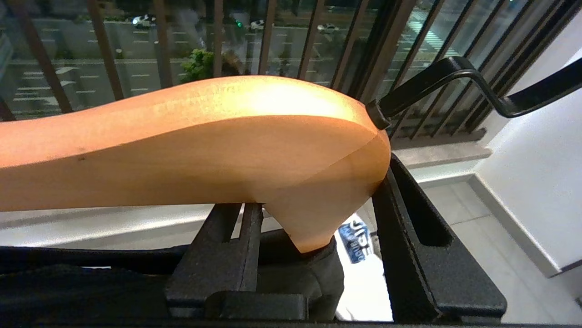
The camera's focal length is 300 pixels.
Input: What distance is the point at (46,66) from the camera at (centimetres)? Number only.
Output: 69.1
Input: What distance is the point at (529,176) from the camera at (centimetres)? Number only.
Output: 139.4
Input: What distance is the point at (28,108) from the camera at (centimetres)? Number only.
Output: 76.5
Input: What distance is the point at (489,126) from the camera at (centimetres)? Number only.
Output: 146.5
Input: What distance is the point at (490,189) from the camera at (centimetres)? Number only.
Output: 157.3
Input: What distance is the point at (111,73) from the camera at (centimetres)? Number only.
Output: 74.6
